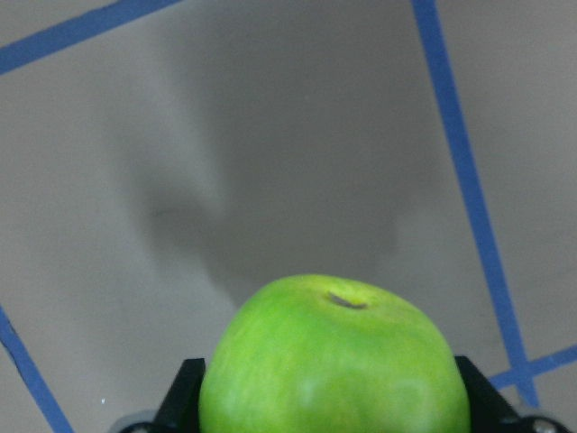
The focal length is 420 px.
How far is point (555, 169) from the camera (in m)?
0.201
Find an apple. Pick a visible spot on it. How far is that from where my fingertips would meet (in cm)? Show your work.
Where the fingertips would meet: at (323, 368), depth ≈ 16.0 cm
Apple: at (323, 354), depth ≈ 12.9 cm
Forward = object depth - fingertip depth = 12.9 - 16.0 = -3.1 cm
Right of the fingertips ≈ -0.2 cm
Down from the fingertips ≈ -1.6 cm
Distance = √(forward² + right² + down²) = √((-3.1)² + (-0.2)² + (-1.6)²) = 3.5 cm
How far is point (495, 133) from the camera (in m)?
0.196
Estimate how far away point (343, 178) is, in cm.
19.6
